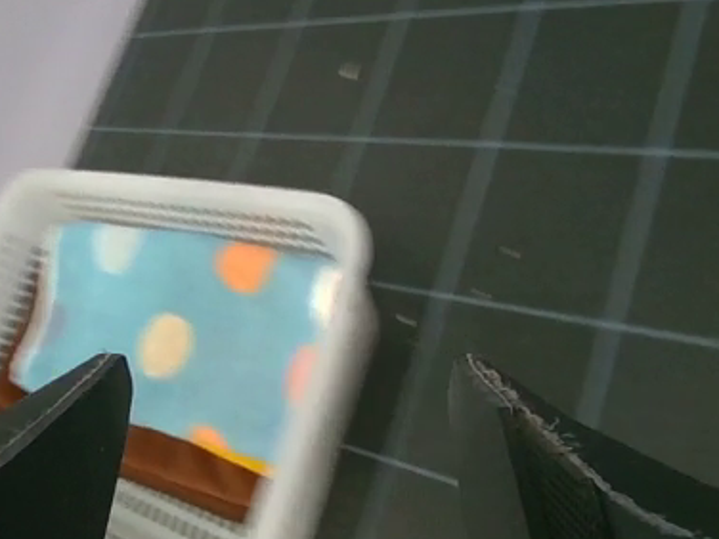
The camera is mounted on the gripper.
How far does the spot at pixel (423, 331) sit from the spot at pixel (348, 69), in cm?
approximately 23.3 centimetres
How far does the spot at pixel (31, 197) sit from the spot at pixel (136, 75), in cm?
approximately 21.3 centimetres
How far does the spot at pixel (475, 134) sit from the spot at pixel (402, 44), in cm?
approximately 11.1 centimetres
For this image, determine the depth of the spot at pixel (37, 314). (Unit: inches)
approximately 21.7 inches
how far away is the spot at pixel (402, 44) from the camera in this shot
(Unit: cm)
approximately 57.6 centimetres
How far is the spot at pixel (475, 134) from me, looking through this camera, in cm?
approximately 51.3 centimetres
